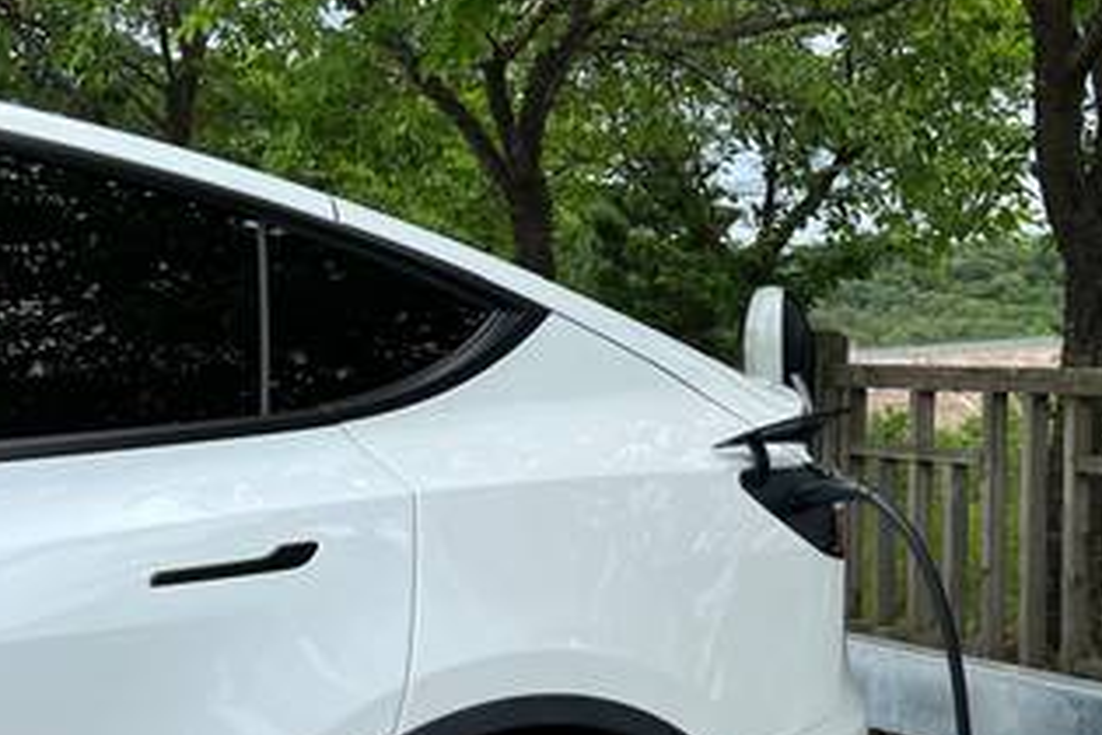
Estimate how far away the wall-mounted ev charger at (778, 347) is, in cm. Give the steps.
Edge pixels: (777, 284), (777, 385)
Physical span ≈ 23.1 cm
Span in pixels = 385 - 284 = 101 px
Focal length ≈ 1910 px
Distance = focal length · physical span / span in pixels = 1910 · 23.1 / 101 = 436.8 cm
